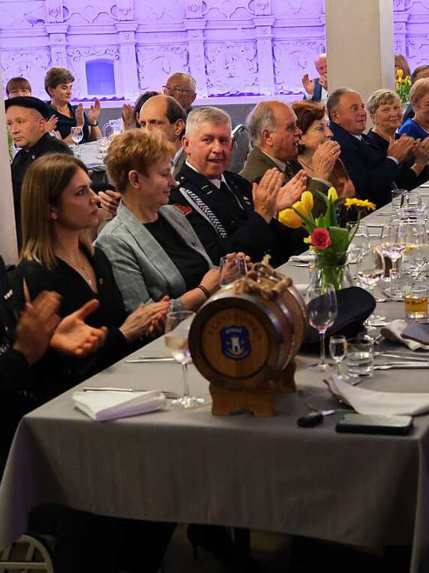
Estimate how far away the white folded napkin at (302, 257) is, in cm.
390.6
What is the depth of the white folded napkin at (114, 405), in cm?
225.8
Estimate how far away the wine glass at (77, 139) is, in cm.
862.5
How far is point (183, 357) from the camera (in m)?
2.303
